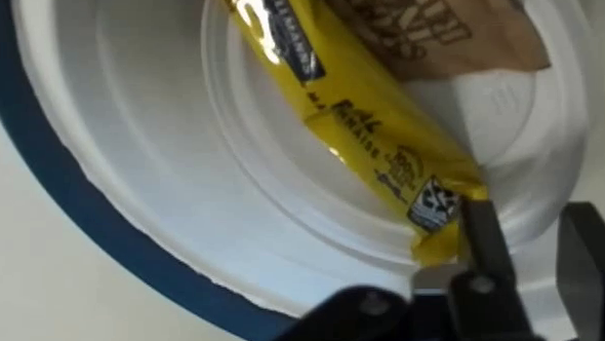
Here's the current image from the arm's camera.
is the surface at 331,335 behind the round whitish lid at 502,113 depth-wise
No
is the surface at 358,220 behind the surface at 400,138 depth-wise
Yes
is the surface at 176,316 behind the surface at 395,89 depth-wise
Yes
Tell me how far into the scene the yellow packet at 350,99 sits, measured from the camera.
Roughly 157 mm
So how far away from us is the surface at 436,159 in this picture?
Roughly 170 mm
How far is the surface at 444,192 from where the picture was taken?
Roughly 172 mm
